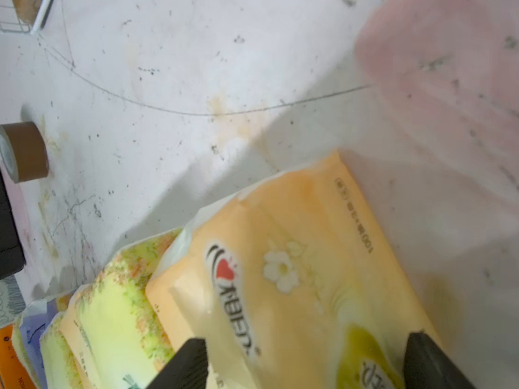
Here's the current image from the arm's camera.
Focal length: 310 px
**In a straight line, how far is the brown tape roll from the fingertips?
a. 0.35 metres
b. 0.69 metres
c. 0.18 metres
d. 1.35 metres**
a. 0.35 metres

